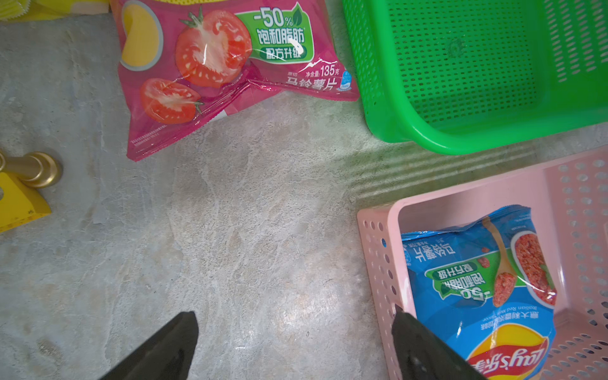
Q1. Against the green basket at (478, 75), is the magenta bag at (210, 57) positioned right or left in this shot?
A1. left

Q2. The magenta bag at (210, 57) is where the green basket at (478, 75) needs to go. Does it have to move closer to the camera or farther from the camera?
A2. closer

